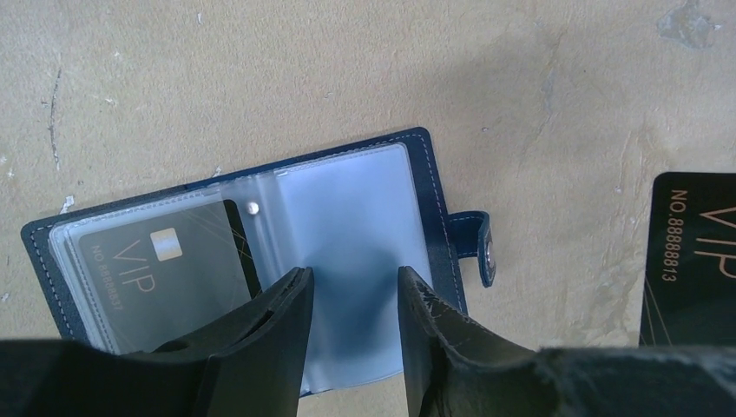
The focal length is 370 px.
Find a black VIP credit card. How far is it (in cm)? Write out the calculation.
Location: (169, 262)
Endpoints: (97, 297), (251, 258)
Size in the image = sqrt((251 - 97)^2 + (297 - 258)^2) = 159 px
True size ≈ 5.6 cm
Distance from the camera = focal length * true size / size in the image = 370 * 5.6 / 159 = 13.0 cm
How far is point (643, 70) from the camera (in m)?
0.18
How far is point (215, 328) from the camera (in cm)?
8.2
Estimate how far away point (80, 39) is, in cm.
13.3
